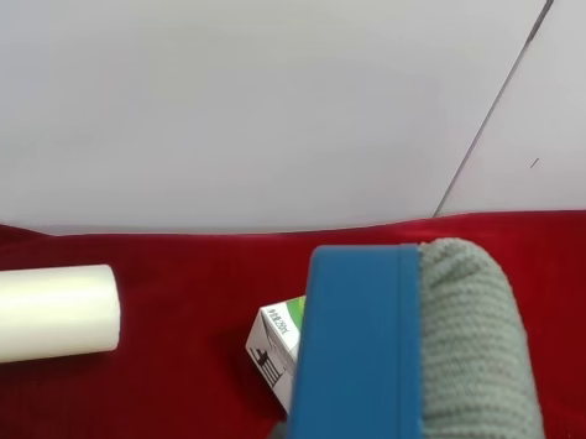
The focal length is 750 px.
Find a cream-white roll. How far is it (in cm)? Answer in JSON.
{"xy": [38, 314], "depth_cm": 39.6}
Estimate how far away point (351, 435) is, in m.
0.083
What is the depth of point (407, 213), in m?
0.650
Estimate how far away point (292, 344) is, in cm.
44.3
